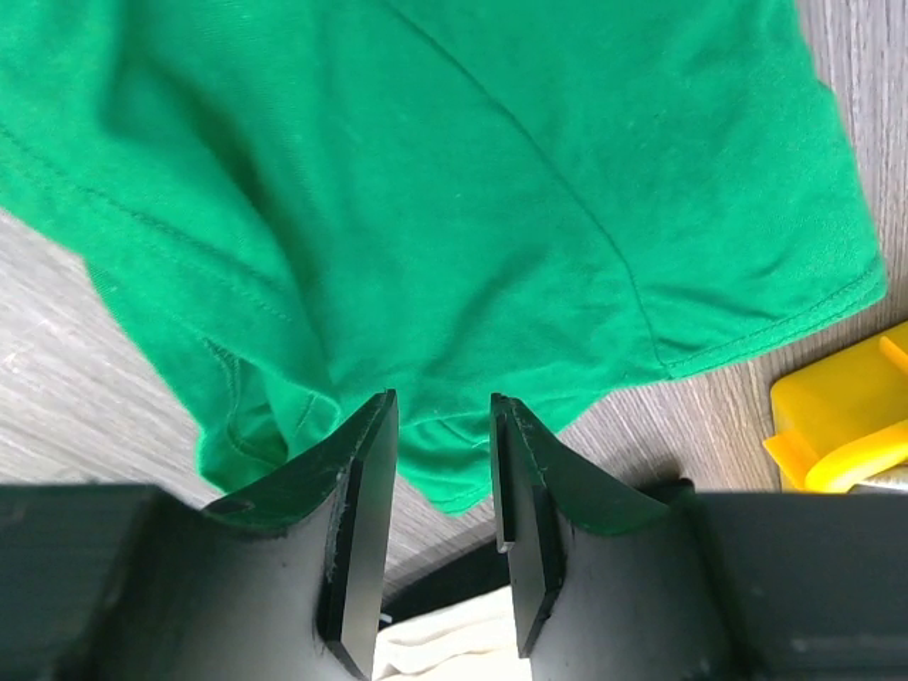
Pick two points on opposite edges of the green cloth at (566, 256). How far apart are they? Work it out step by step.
True size: about 23.5 cm
Edge pixels: (82, 256), (878, 256)
Size in the image = 878 - 82 = 796 px
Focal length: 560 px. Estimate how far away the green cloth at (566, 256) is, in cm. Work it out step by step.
Depth = focal length * true size / size in the image = 560 * 23.5 / 796 = 16.5 cm
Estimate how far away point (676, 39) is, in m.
0.132
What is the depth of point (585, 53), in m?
0.132
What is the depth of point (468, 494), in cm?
23.0
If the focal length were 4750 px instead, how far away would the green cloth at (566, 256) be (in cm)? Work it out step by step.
Depth = focal length * true size / size in the image = 4750 * 23.5 / 796 = 140.2 cm
